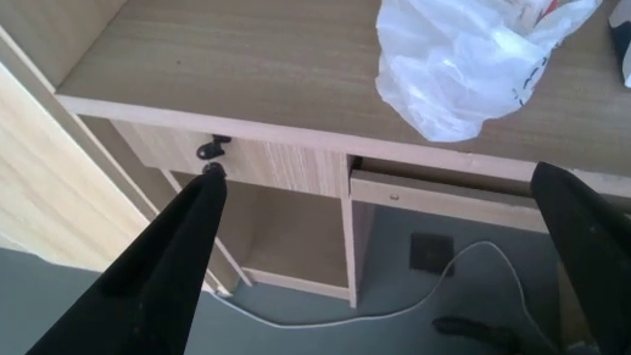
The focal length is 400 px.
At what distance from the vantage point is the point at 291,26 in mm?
477

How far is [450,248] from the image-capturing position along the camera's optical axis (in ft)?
3.324

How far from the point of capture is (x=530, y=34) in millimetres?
290

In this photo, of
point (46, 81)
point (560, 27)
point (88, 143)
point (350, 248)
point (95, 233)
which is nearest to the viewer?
point (560, 27)

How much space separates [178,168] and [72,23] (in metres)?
0.198

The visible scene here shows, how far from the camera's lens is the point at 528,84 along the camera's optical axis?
13.24 inches

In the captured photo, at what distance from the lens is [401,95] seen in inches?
13.57

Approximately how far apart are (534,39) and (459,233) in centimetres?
81.7

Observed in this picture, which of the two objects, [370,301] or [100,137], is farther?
[370,301]

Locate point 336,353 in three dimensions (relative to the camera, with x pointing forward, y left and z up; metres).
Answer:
(0.910, -0.051, -0.410)

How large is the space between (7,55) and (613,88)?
0.595 metres

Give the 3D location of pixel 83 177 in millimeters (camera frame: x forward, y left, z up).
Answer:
(568, 319, -1)

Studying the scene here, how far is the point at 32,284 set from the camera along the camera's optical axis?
1.103 metres

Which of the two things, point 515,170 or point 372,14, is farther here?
point 372,14

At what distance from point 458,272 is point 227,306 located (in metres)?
0.587

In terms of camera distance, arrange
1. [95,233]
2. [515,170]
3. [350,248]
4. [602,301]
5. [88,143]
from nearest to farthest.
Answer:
[602,301], [515,170], [88,143], [350,248], [95,233]

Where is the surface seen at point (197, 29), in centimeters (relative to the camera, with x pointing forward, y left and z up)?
(48.1, 13.6, 17.1)

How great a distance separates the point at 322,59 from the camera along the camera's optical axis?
1.447 feet

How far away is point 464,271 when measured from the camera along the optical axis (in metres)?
0.974

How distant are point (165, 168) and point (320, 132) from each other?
0.903ft

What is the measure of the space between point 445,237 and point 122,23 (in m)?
0.855

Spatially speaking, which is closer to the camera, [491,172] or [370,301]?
[491,172]

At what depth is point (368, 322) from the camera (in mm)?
937
